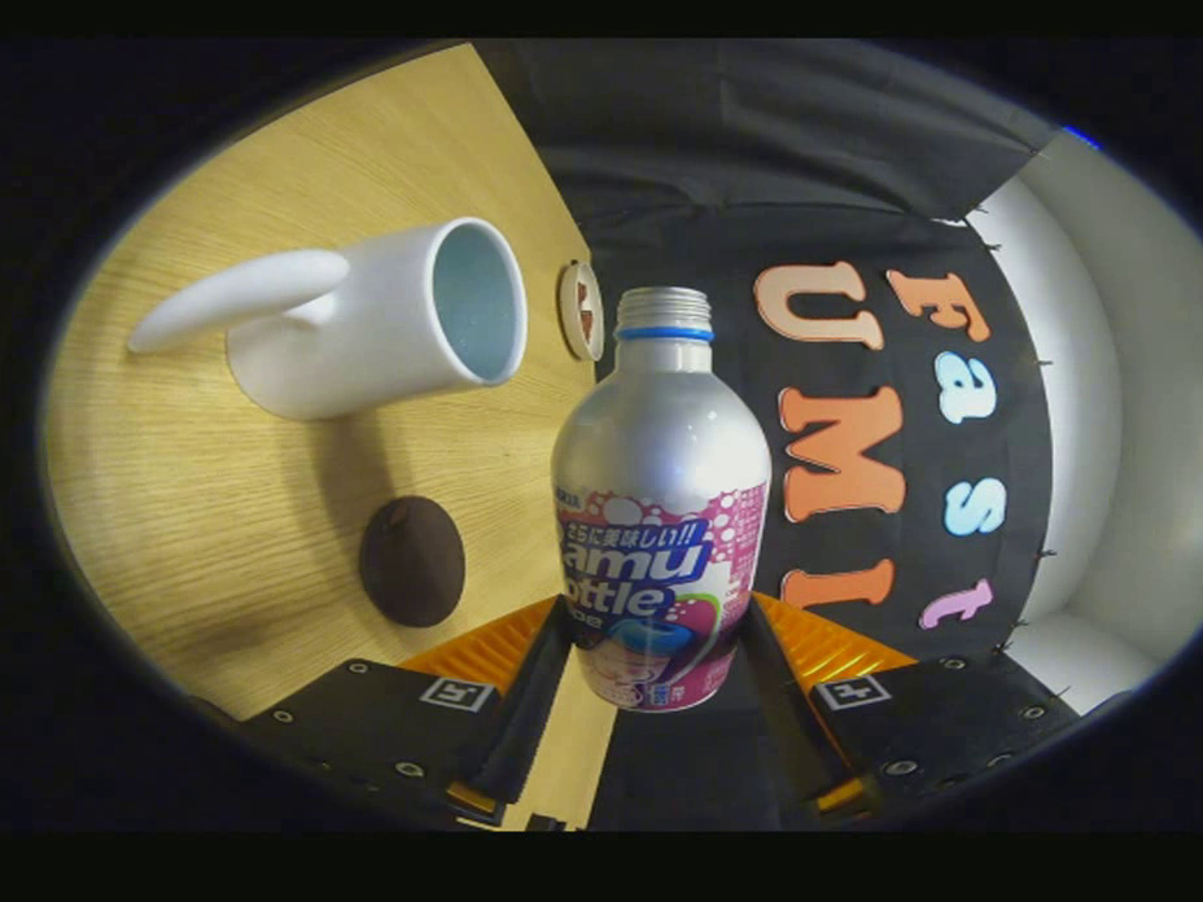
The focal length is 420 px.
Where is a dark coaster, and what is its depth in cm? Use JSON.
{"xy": [412, 560], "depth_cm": 22.1}
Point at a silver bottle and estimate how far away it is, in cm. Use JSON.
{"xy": [661, 487], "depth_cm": 10.1}
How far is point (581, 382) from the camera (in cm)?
70.4
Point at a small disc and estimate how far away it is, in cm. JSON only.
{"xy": [582, 310], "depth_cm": 62.2}
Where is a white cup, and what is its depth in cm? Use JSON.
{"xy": [376, 319], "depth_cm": 10.2}
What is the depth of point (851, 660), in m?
0.090
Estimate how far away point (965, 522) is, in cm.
78.9
